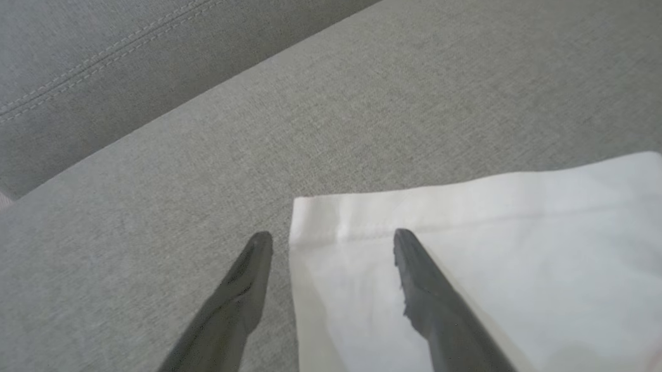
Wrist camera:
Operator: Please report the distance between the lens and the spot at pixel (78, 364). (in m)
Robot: 0.104 meters
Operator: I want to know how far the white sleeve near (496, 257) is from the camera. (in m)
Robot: 0.104 meters
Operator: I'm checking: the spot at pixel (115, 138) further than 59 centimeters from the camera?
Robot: No
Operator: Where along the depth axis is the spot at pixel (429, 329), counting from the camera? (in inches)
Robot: 2.9 inches
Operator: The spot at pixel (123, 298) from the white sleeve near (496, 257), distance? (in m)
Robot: 0.139 meters
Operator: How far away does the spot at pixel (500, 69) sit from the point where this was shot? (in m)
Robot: 0.146 meters
